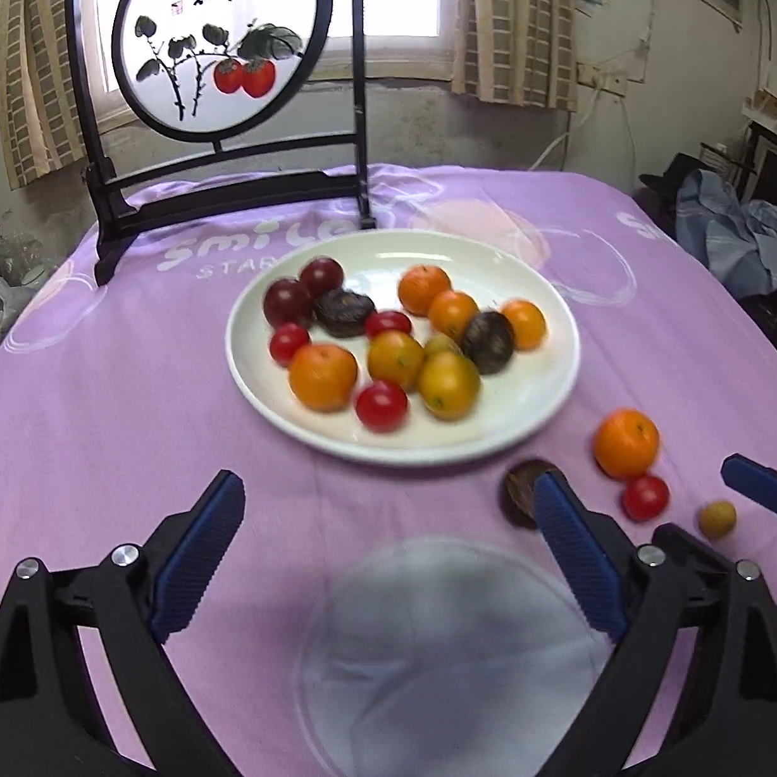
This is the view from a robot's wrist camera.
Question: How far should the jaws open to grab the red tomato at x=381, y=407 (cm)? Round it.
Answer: 3 cm.

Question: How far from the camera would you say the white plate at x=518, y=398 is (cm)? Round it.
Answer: 25 cm.

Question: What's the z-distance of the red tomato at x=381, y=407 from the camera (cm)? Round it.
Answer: 22 cm.

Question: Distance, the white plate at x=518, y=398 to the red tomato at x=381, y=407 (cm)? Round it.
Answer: 10 cm.

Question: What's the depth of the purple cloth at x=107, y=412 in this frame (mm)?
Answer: 245 mm.

